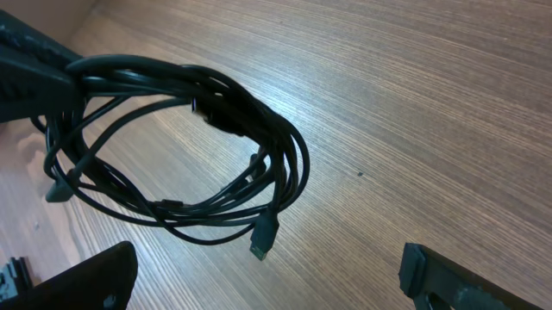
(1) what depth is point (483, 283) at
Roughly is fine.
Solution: The depth is 7 cm.
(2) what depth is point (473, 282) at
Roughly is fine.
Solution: The depth is 7 cm.
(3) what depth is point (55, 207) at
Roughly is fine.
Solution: The depth is 51 cm.
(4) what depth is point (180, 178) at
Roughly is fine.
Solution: The depth is 41 cm.
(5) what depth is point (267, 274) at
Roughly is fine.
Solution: The depth is 31 cm.
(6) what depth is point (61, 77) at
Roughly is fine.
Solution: The depth is 10 cm.
